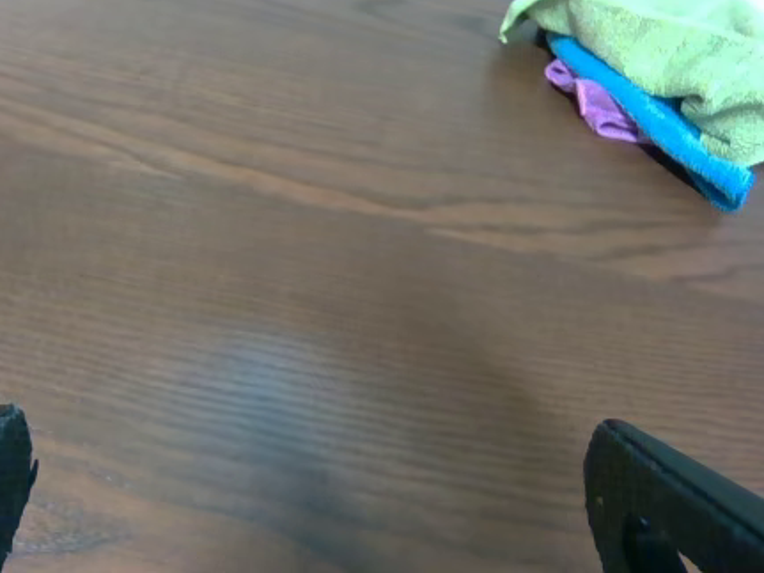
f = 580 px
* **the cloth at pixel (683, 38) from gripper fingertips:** 429 mm
